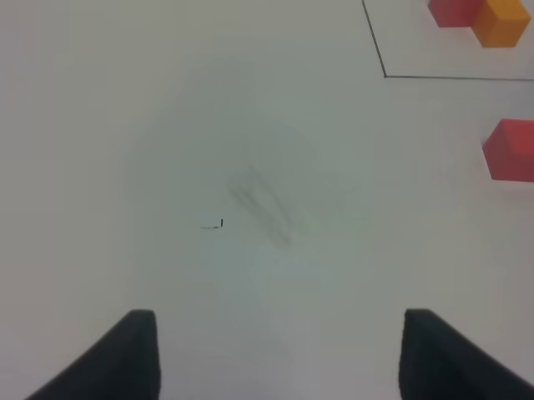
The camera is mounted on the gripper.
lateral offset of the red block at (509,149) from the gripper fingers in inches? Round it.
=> 8 right
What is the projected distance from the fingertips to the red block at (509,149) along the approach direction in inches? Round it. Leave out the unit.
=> 13
